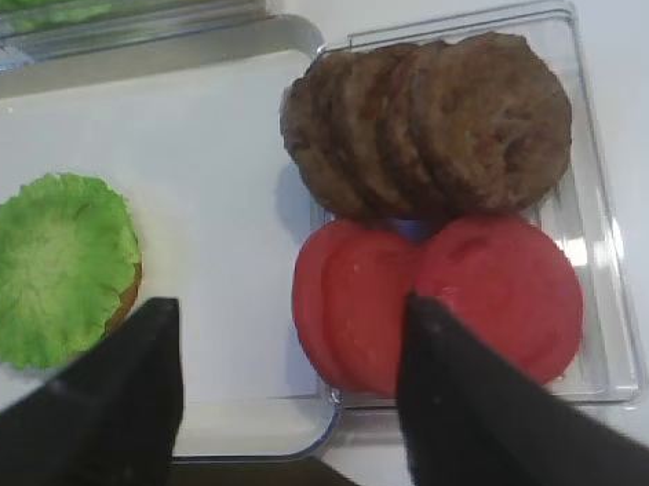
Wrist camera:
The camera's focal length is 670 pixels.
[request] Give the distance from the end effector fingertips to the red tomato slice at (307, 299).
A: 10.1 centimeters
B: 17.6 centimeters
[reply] B
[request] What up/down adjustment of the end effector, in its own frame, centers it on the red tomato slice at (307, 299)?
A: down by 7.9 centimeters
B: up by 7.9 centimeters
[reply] A
